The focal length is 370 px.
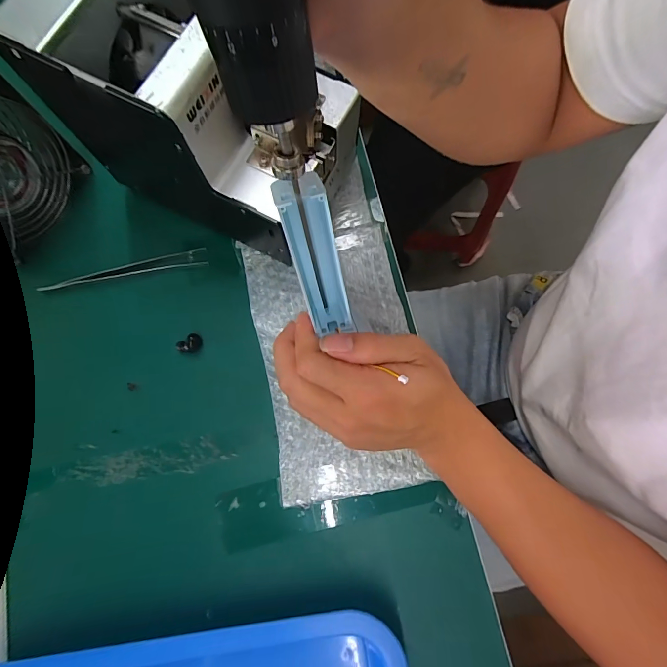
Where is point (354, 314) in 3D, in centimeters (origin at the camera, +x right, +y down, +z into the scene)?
(1.8, -1.6, 30.4)

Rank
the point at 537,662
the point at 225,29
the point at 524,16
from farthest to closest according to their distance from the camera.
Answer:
1. the point at 537,662
2. the point at 524,16
3. the point at 225,29

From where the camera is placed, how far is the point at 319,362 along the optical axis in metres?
0.220

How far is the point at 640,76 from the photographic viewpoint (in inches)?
8.42

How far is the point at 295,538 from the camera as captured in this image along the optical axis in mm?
278

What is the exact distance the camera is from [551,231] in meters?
1.032

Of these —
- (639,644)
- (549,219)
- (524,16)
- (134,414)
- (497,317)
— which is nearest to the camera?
(639,644)

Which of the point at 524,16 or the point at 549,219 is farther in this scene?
the point at 549,219

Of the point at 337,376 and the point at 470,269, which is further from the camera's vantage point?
the point at 470,269

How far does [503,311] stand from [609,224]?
0.618ft

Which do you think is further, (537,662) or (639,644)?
(537,662)

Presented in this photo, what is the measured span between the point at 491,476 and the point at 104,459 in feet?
0.965

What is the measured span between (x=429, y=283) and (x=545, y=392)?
2.795ft

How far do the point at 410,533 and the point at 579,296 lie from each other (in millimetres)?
233

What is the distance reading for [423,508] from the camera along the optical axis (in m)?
0.283

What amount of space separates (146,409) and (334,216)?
0.229 metres

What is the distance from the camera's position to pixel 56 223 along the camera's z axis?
0.337 metres

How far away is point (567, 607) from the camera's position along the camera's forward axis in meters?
0.237

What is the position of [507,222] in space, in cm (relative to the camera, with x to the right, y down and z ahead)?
(48.3, -31.0, 103.3)

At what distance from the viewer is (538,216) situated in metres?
1.015

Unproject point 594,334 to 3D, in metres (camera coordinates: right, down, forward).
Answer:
(0.205, 0.001, 0.292)

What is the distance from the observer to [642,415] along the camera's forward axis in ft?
0.751

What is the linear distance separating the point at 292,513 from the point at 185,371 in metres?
0.143
